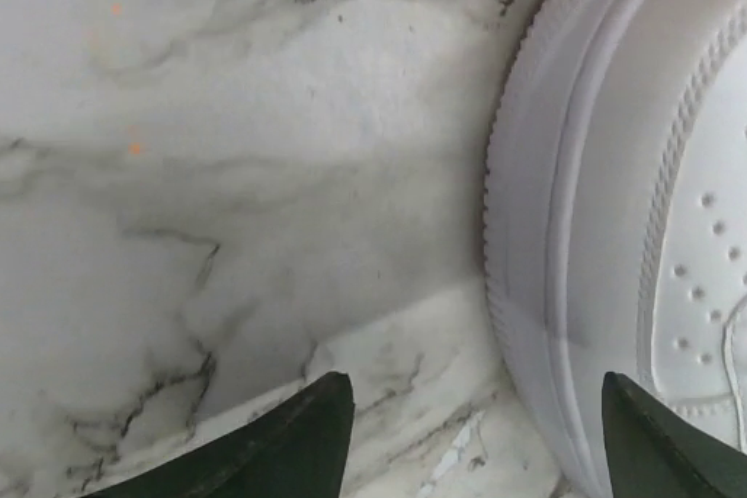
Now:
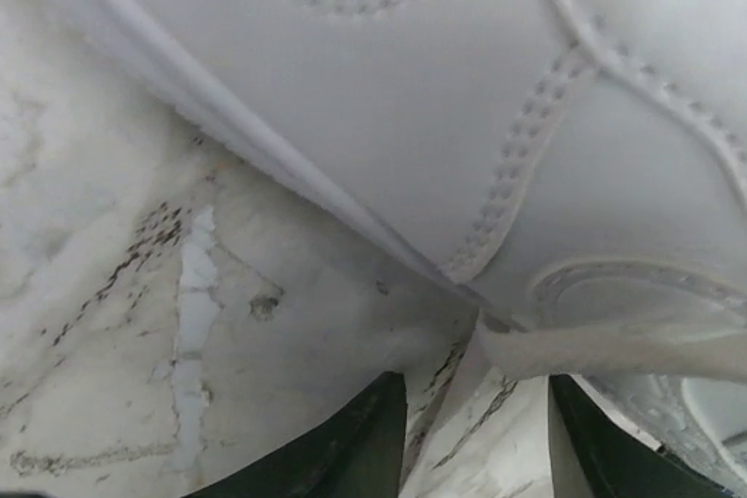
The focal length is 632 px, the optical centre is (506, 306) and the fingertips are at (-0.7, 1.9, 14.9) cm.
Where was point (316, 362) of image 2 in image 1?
out of view
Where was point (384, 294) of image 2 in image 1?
[524, 469]
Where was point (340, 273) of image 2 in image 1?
[512, 453]
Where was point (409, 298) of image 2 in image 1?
[533, 474]
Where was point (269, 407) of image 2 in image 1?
out of view
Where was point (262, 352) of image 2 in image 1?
[459, 488]
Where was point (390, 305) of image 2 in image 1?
[522, 476]
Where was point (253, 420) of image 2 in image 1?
out of view
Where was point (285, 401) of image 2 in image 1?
out of view
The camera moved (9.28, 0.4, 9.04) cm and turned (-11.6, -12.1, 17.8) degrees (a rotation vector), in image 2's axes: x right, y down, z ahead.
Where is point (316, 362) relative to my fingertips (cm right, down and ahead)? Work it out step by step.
Same point in image 1: out of view, so can't triangulate
Estimated depth ≈ 13.7 cm
Right of the camera = (x − centre x) × depth ÷ focal length = (316 − 506) × 13.7 ÷ 632 = -4.1 cm
Down from the camera = (y − centre y) × depth ÷ focal length = (362 − 306) × 13.7 ÷ 632 = 1.2 cm
Offset = (right, down, depth) − fingertips = (-4.1, 1.2, 13.7) − (-0.7, 1.9, 14.9) = (-3.4, -0.7, -1.2) cm
Would the fingertips close on that exact spot? maybe
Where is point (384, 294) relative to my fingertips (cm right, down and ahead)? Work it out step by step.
Same point in image 1: (524, 469)
Lens distortion: small
With the camera's turn undone = (524, 469) rotated by (11.6, 12.1, -17.8) degrees = (686, 308)
Parallax in x = 686 − 384 = 302 px
Pixels from centre = 686 − 506 = 180 px
Depth = (focal length × move right − pixels from centre × move ahead) ÷ parallax = (632 × 9.28 − 180 × 9.04) ÷ 302 = (5864.96 − 1627.2) ÷ 302 = 4237.76 ÷ 302 = 14.0 cm
Right of the camera = (x − centre x) × depth ÷ focal length = (384 − 506) × 14.0 ÷ 632 = -2.7 cm
Down from the camera = (y − centre y) × depth ÷ focal length = (294 − 306) × 14.0 ÷ 632 = -0.3 cm
Offset = (right, down, depth) − fingertips = (-2.7, -0.3, 14.0) − (-0.7, 1.9, 14.9) = (-2.0, -2.2, -0.9) cm
Would the fingertips close on that exact spot? no
